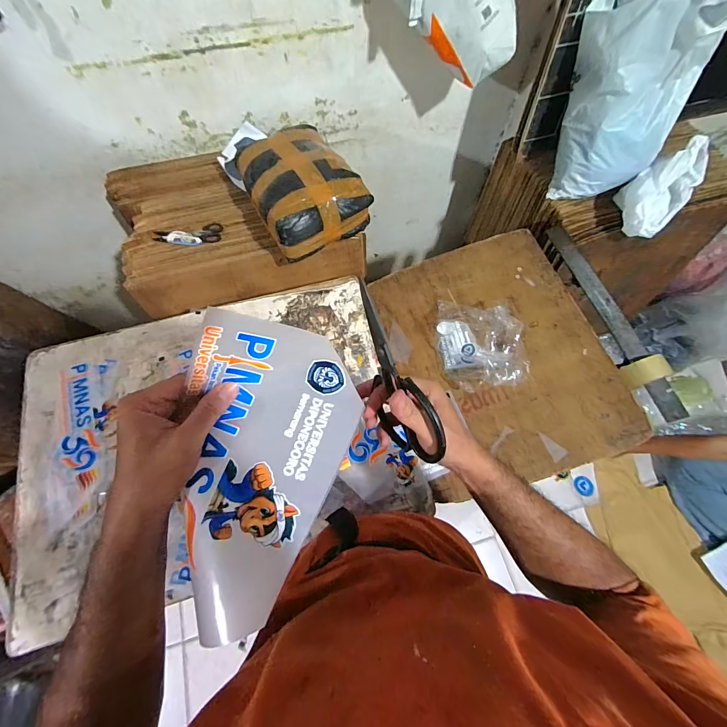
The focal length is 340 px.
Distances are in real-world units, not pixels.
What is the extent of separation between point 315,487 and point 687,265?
1616 mm

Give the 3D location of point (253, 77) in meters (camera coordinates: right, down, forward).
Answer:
(-0.287, -0.748, 0.877)

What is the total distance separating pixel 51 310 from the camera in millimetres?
1335

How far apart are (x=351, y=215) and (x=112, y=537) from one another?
721mm

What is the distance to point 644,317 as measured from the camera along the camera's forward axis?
4.653 feet

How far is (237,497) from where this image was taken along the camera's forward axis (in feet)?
0.934

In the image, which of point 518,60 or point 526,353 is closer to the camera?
point 526,353

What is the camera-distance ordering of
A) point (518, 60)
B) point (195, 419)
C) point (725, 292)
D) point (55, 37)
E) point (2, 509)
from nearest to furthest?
1. point (195, 419)
2. point (55, 37)
3. point (2, 509)
4. point (518, 60)
5. point (725, 292)

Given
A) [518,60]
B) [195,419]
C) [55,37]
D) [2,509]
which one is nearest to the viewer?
[195,419]

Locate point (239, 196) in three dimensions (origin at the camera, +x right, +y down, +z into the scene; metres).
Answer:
(-0.340, -0.461, 0.925)

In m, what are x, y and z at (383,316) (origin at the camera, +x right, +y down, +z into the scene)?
(0.050, -0.117, 0.841)

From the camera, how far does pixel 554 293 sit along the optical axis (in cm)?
77.9

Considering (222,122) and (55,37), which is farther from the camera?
(222,122)

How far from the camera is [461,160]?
1357mm

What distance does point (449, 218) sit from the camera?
1543 millimetres

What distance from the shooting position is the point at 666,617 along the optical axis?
0.307 metres

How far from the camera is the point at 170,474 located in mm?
268

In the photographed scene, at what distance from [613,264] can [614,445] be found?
64.2 cm

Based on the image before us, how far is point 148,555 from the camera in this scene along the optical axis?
284mm

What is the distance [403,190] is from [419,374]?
900 mm

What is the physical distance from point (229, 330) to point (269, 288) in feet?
2.339

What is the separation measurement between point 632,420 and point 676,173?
0.650 m

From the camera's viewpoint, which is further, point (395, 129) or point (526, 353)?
point (395, 129)
